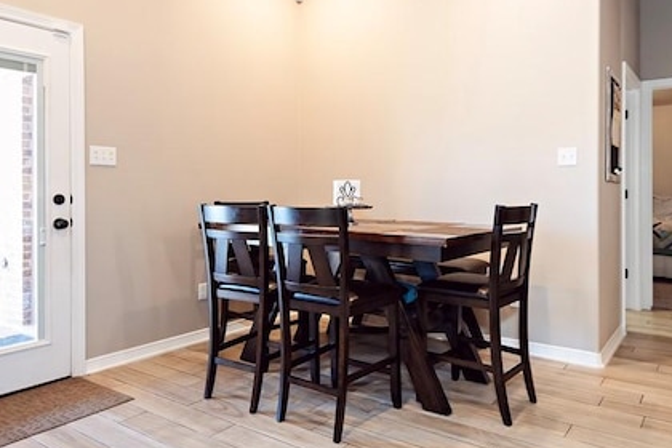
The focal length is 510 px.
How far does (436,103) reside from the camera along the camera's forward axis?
140 inches

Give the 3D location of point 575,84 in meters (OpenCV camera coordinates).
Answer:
(1.43, -0.84, 2.94)

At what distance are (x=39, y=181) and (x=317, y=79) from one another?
2.18m

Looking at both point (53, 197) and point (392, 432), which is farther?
point (53, 197)

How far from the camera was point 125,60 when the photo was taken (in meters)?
3.17

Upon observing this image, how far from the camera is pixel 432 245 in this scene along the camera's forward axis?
2070 millimetres

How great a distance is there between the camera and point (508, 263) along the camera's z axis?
2415 millimetres

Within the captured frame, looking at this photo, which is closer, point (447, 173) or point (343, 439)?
point (343, 439)

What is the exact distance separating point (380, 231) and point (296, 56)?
96.4 inches

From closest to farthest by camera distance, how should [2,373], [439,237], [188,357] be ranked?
[439,237] → [2,373] → [188,357]

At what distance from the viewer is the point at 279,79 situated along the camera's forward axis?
4.16 m

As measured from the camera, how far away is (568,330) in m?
3.03

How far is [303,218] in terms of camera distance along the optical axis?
2.16 metres

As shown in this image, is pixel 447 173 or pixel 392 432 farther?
pixel 447 173

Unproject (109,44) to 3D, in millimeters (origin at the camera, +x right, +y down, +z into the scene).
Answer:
(-1295, -1042, 3101)

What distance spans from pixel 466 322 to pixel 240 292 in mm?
1279

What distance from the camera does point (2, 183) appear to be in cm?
275

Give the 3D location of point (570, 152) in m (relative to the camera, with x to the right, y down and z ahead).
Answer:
(1.41, -0.43, 2.97)

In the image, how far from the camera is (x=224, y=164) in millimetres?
3777

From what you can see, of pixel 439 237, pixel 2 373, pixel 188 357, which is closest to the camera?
pixel 439 237

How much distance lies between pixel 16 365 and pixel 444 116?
2.89 metres

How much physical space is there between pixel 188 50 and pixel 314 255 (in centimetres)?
203

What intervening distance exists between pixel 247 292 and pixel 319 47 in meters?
2.40
